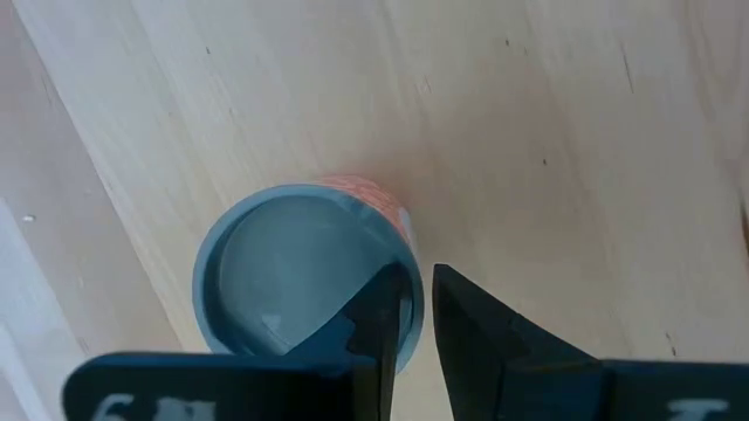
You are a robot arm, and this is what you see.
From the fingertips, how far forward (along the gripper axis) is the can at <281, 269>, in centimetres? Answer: 1 centimetre
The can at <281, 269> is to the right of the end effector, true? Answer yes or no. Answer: no
